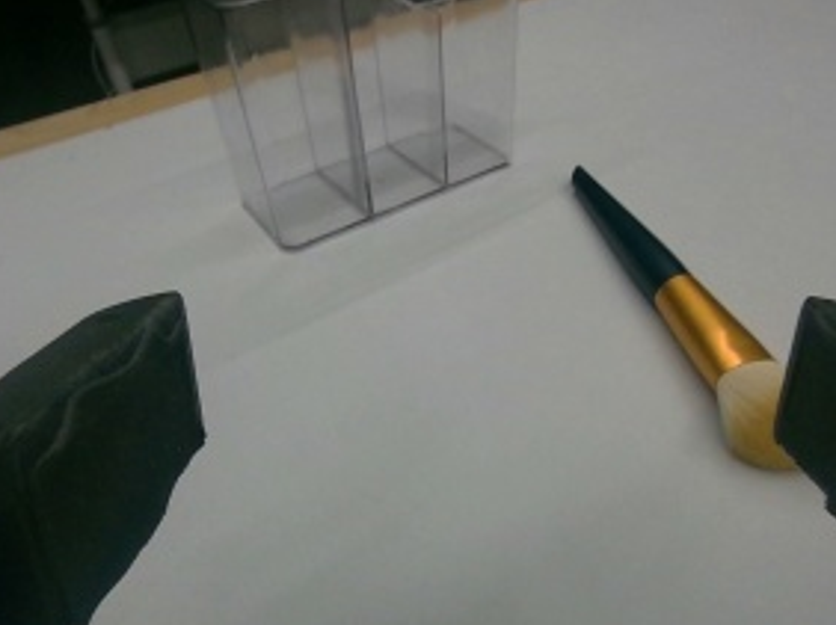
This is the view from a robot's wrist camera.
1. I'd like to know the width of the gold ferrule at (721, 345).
Roughly 1.9 cm.
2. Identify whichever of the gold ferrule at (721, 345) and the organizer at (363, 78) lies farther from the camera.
The organizer, by depth.
